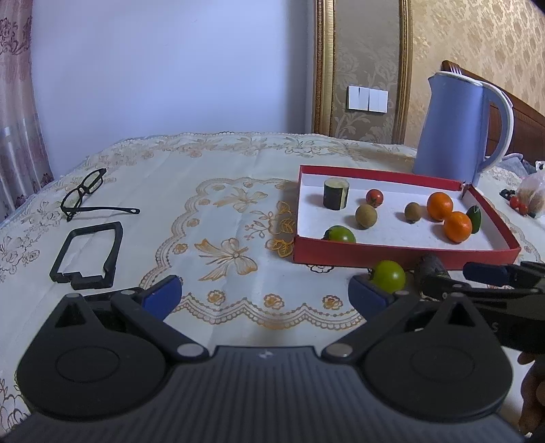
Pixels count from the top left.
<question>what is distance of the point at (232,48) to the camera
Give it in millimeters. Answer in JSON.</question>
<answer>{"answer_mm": 790}</answer>
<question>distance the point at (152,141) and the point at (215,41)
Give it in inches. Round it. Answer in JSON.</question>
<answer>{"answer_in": 18}</answer>
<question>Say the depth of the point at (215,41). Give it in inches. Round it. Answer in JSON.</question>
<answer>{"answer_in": 30}</answer>
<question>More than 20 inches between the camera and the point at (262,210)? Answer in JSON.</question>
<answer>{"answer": false}</answer>
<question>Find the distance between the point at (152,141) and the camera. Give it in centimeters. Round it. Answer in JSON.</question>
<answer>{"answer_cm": 66}</answer>
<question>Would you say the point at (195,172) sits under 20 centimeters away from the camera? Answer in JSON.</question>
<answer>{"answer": false}</answer>
